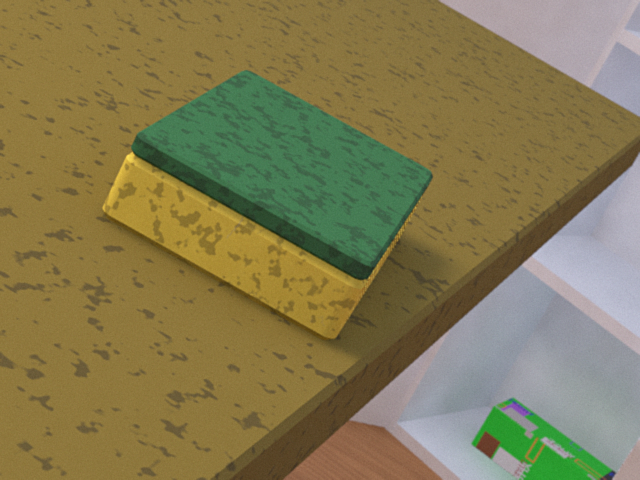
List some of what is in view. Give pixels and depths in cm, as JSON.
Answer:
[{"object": "sponge", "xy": [269, 199], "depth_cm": 39.8}]

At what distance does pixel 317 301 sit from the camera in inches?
15.63

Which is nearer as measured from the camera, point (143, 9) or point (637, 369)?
point (143, 9)

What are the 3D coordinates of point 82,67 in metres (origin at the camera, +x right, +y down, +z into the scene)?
(-0.079, -0.057, 0.506)

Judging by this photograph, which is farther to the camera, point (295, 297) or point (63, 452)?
point (295, 297)

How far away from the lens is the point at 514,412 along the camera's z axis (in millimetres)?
2101

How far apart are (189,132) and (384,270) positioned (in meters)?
0.087

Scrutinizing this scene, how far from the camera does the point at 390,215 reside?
0.433 meters

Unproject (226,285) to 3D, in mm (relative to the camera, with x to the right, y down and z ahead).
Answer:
(-25, 12, 403)

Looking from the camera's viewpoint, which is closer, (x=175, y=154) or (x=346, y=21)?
(x=175, y=154)

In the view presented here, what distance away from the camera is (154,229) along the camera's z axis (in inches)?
15.81

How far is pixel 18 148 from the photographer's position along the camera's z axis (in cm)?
42.0

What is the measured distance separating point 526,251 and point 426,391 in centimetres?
146.3

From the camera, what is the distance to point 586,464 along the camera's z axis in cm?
205.9

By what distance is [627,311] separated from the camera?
1921 millimetres

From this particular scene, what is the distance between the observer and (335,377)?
0.385 metres

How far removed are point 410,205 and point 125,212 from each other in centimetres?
9.2

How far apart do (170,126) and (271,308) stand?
0.188ft
